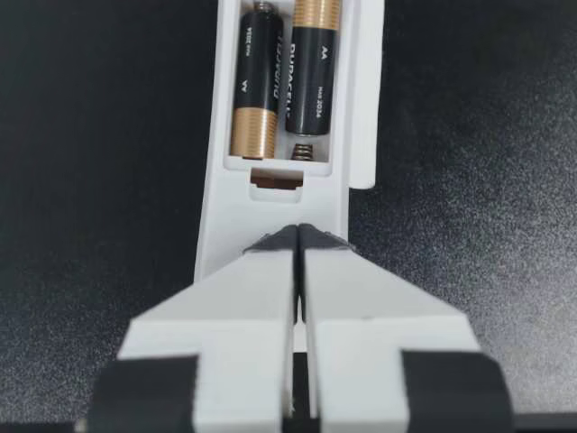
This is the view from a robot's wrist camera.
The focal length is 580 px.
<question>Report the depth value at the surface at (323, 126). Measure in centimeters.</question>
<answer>Approximately 17.2 cm</answer>
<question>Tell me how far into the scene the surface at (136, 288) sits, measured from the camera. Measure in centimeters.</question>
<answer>Approximately 19.0 cm</answer>
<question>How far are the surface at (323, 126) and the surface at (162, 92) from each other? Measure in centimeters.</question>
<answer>Approximately 6.2 cm</answer>
